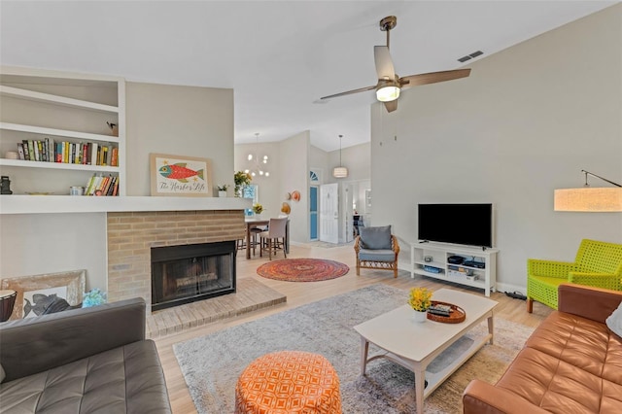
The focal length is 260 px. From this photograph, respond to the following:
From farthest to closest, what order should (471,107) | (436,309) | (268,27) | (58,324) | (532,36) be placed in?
1. (471,107)
2. (532,36)
3. (268,27)
4. (436,309)
5. (58,324)

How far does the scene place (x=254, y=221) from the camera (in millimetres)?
6348

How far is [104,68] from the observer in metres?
2.76

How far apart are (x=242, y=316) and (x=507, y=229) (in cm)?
378

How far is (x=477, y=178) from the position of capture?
4.06 metres

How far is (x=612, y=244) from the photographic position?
9.12 ft

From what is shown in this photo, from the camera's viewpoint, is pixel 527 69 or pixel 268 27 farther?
pixel 527 69

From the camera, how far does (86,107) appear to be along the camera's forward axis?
2.86m

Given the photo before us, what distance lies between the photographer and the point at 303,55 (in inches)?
126

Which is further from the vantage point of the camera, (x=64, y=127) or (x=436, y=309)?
(x=64, y=127)

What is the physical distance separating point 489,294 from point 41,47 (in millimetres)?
5715

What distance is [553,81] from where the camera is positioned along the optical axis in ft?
11.0

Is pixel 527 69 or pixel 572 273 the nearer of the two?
pixel 572 273

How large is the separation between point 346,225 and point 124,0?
745 cm

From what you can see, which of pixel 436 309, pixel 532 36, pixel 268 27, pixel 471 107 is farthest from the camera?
pixel 471 107

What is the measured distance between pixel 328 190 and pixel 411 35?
570cm

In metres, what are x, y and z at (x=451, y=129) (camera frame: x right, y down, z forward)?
(2.30, -1.27, 4.34)

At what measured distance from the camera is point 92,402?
117cm

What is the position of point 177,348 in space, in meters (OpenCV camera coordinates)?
(-1.21, 1.28, 2.40)

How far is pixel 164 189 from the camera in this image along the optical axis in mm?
3174

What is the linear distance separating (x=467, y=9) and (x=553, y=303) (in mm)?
3183

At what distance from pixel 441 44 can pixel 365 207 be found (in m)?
6.04

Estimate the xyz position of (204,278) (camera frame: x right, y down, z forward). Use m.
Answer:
(-1.40, 0.94, 3.49)
